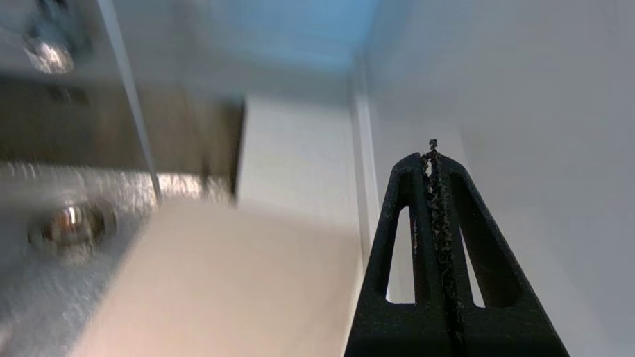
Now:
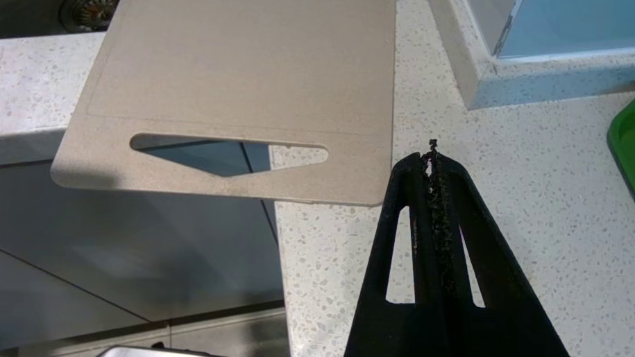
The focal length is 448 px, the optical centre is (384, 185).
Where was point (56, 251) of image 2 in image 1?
out of view
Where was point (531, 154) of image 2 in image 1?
out of view
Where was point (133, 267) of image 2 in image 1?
out of view
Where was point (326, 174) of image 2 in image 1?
out of view
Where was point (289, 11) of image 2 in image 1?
[243, 349]
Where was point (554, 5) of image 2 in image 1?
out of view
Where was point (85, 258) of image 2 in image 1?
out of view
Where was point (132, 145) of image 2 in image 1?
out of view
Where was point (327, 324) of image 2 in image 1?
out of view
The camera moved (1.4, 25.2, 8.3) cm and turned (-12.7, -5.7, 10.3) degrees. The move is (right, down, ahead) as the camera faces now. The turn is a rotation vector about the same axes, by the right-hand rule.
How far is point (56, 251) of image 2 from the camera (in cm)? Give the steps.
In image 1: out of view, so can't triangulate
Depth ≈ 55.9 cm
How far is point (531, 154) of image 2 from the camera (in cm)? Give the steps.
In image 1: out of view, so can't triangulate
Depth ≈ 40.0 cm
